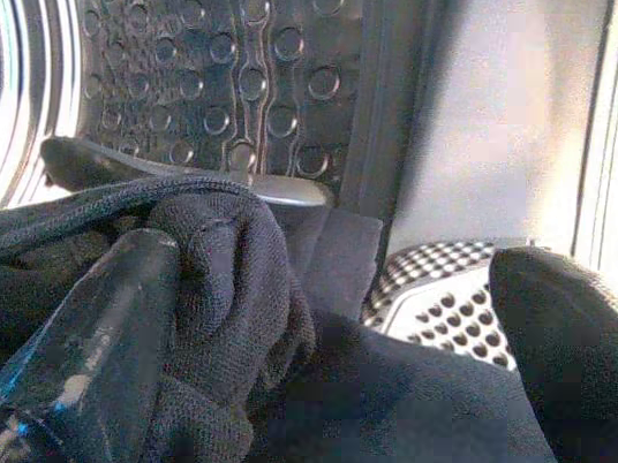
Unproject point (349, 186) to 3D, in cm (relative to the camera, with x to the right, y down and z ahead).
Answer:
(2.1, -2.3, 24.0)

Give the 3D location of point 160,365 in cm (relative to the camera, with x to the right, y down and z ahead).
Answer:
(-2.6, 2.4, 8.2)

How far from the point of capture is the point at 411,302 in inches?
6.35

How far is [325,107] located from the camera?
0.282 meters

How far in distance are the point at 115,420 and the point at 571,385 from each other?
6.8cm

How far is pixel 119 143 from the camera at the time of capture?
0.419 metres

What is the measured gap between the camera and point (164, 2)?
1.156 ft

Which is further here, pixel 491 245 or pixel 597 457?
pixel 491 245

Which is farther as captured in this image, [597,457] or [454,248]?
[454,248]

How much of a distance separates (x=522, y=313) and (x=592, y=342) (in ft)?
0.067

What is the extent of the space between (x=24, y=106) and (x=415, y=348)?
45.6cm

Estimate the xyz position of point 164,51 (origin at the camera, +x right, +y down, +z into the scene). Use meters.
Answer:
(-0.115, -0.144, 0.367)

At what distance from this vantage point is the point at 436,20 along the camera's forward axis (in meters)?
0.184

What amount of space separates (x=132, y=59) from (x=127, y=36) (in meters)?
0.019

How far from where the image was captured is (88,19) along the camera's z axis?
16.01 inches

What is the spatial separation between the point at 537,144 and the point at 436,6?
69 mm

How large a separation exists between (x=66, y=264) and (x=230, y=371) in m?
0.041

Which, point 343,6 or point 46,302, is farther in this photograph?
point 343,6

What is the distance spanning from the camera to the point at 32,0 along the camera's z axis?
406 mm

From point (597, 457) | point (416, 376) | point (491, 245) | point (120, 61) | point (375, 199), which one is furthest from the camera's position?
point (120, 61)

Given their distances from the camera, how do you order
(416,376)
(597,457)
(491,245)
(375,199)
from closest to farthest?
(597,457)
(416,376)
(491,245)
(375,199)

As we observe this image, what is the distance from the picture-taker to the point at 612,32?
0.152 meters

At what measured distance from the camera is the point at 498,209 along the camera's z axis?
0.169 metres
